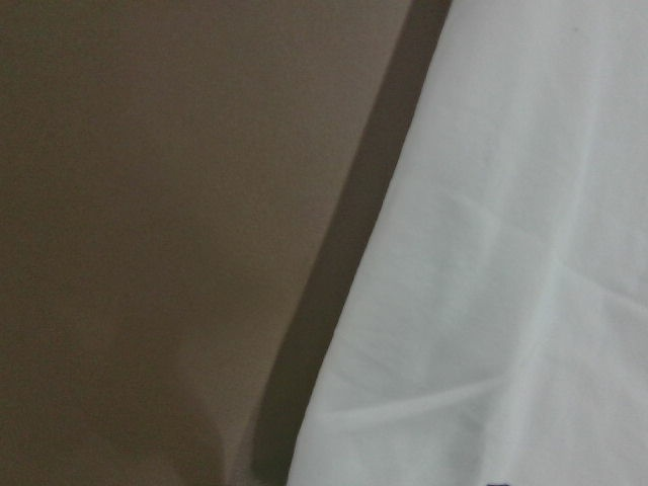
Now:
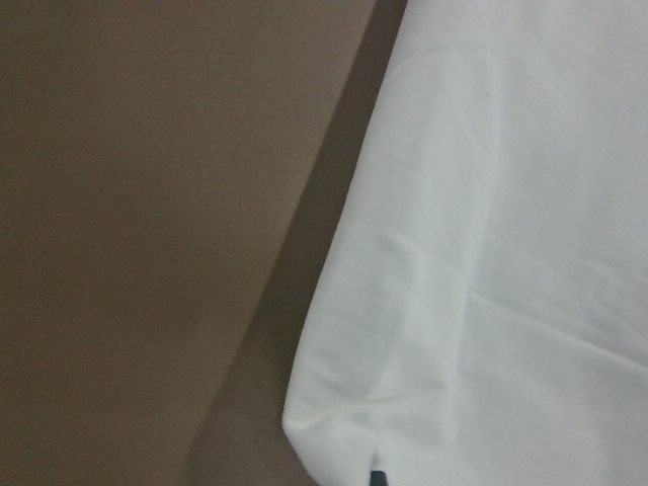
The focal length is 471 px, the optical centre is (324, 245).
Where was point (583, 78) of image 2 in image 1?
out of view
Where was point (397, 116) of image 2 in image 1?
[463, 54]
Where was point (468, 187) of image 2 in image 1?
[548, 139]
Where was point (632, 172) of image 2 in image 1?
out of view
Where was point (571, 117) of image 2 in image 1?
out of view
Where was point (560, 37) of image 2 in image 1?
out of view
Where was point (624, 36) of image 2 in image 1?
out of view
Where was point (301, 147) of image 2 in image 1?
[350, 91]
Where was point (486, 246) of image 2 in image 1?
[571, 209]
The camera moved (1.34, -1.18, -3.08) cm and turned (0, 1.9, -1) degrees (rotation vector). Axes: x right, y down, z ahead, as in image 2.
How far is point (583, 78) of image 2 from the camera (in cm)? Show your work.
Same point in image 1: out of view, so can't triangulate
Depth ~ 21.8 cm
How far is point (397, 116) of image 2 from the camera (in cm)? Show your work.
Same point in image 1: (463, 54)
Lens distortion: small
Without the rotation = (463, 54) rotated by (0, -1.9, 1) degrees = (449, 58)
Shift in y = 58 - 116 = -58 px
Pixels from centre = 58 - 245 = -187 px
Depth = (focal length * move down - pixels from centre * move ahead) / shift = (471 * (-1.18) - (-187) * (-3.08)) / (-58) = (-555.78 - 575.96) / (-58) = -1131.74 / (-58) = 19.5 cm
